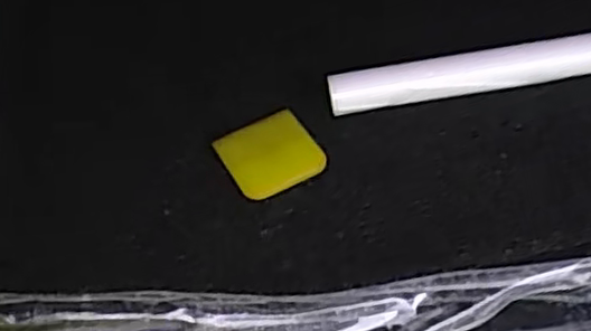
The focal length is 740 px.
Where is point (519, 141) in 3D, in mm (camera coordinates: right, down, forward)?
(159, -17, 532)

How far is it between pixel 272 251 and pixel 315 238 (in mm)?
29

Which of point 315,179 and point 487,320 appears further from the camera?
point 315,179

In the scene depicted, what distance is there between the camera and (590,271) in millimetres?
435

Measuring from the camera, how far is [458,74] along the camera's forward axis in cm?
55.7

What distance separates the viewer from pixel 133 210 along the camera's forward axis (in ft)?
1.756

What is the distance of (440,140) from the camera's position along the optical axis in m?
0.542

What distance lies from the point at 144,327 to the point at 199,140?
0.192 meters

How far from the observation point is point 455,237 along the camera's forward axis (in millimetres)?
476

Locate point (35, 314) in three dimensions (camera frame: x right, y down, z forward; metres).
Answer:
(-0.144, 0.083, 0.409)

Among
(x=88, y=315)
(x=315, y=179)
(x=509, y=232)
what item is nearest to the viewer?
(x=88, y=315)

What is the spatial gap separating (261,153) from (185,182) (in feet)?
0.196

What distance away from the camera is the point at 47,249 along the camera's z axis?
51.5 cm

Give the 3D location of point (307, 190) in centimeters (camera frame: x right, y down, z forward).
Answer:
(0.8, 1.8, 52.1)

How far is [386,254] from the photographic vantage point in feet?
1.557

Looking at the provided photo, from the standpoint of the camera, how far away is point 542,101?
557 mm

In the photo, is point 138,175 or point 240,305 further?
point 138,175

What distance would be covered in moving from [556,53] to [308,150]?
200 millimetres

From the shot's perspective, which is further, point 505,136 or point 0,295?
point 505,136

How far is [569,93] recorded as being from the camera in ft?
1.837

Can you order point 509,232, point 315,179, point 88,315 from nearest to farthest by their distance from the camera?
1. point 88,315
2. point 509,232
3. point 315,179

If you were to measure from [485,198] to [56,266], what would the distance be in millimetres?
293

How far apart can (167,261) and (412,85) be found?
221 mm
